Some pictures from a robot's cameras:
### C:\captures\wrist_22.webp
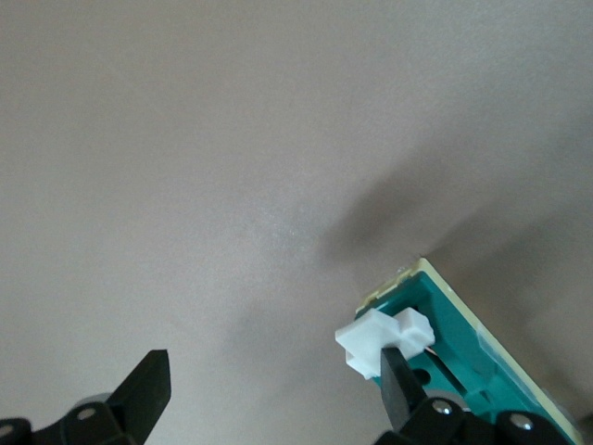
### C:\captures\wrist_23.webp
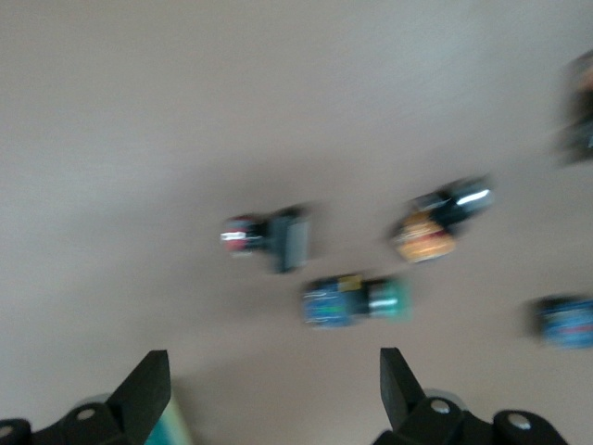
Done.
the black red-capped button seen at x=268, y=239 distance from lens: 29.3 centimeters
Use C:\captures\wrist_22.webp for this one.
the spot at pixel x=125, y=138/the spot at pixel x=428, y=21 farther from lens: the spot at pixel x=125, y=138
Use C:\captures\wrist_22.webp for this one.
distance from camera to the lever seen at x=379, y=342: 15.4 centimeters
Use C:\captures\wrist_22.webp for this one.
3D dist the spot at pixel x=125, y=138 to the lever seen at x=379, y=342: 19.8 centimeters
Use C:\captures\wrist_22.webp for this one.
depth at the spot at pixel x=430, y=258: 18.2 centimeters
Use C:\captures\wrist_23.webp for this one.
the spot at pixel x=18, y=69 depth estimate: 29.3 centimeters
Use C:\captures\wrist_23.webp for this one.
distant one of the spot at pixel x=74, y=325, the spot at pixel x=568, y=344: the spot at pixel x=74, y=325
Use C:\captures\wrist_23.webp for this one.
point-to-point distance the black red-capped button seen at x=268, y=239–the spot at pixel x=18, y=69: 25.0 centimeters
